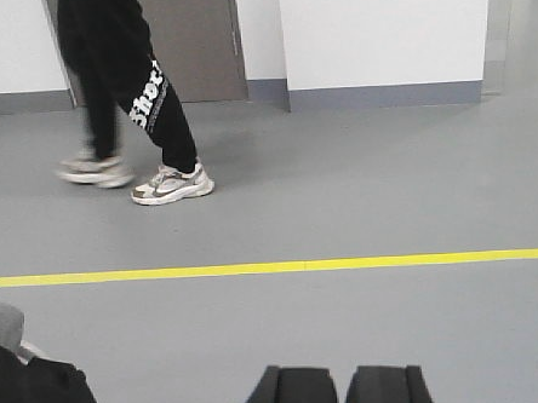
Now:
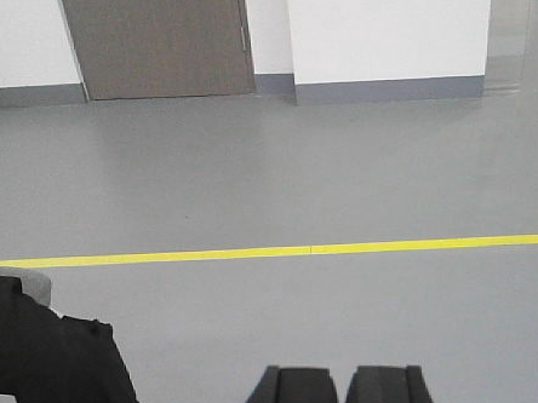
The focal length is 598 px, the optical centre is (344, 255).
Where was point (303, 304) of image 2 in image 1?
[297, 325]
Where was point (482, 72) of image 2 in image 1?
[480, 76]
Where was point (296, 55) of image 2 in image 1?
[288, 59]
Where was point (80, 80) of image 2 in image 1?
[67, 86]
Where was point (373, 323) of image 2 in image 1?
[371, 346]
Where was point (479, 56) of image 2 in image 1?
[476, 60]
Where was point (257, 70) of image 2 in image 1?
[249, 76]
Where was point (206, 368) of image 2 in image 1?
[194, 397]
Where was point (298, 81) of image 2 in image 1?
[291, 87]
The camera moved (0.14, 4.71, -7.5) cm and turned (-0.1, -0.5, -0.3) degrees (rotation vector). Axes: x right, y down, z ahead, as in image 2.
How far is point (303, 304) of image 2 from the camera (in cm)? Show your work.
In image 1: (297, 325)
Lens distortion: small
With the camera's turn undone = (297, 325) rotated by (0.1, 0.5, 0.3) degrees = (302, 324)
Disparity in y = 324 - 304 = 20 px
Pixels from centre = 324 - 255 = 69 px
Depth = (focal length * move down - pixels from centre * move ahead) / disparity = (598 * 4.71 - 69 * (-7.5)) / 20 = (2816.58 - (-517.5)) / 20 = 3334.08 / 20 = 166.7 cm
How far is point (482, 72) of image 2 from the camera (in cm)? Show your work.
In image 1: (480, 76)
Lens distortion: small
With the camera's turn undone = (480, 76) rotated by (0.1, 0.5, 0.3) degrees = (487, 75)
Disparity in x = 487 - 482 = 5 px, too small to triangulate
Estimated depth: about 301.5 cm
